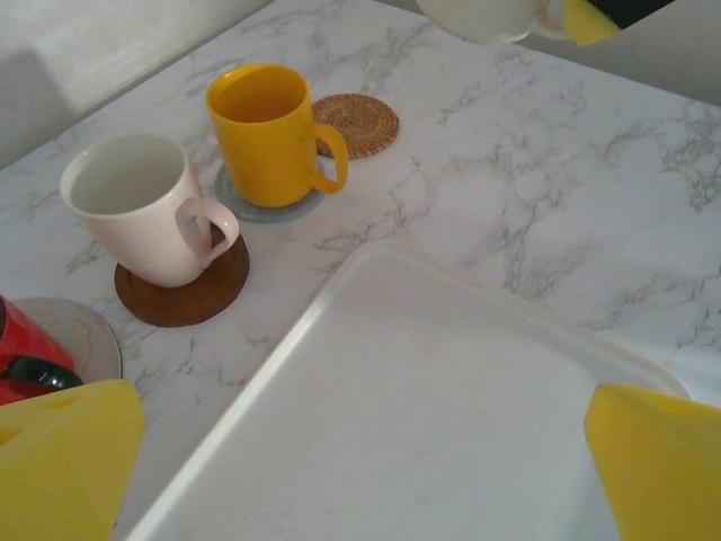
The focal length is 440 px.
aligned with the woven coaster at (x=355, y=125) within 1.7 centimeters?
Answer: No
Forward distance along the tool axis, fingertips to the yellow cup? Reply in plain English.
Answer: 26.5 centimeters forward.
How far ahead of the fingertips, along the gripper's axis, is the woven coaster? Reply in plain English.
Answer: Approximately 42.2 centimeters.
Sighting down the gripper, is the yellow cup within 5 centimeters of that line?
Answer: No
